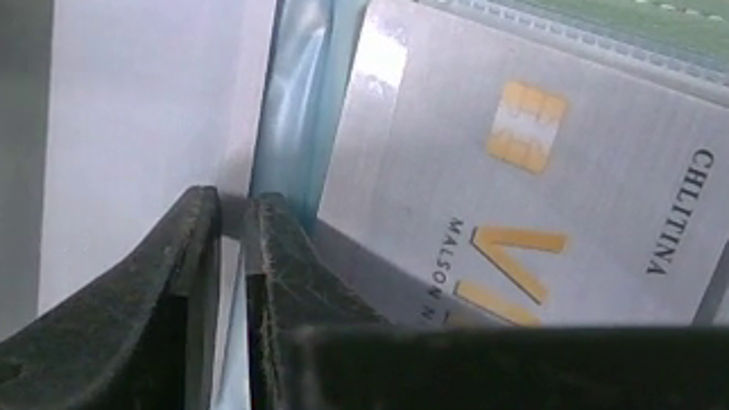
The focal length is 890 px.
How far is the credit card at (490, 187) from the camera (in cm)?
11.8
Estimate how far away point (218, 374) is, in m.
0.159
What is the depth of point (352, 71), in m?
0.131
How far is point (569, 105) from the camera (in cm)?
11.5
